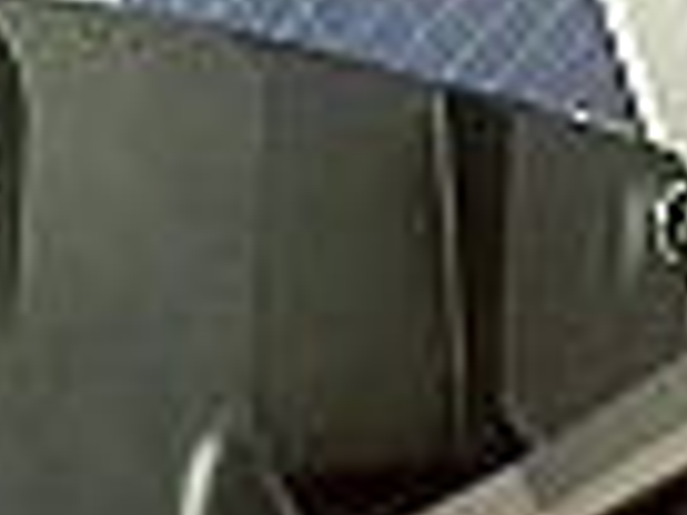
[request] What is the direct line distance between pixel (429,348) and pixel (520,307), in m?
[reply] 0.063 m
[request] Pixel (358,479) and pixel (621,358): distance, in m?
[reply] 0.236 m
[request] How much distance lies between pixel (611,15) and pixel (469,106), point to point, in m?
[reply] 0.613 m
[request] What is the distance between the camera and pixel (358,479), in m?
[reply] 0.524 m
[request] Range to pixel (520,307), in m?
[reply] 0.595 m
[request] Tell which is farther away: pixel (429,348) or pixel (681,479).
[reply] pixel (429,348)
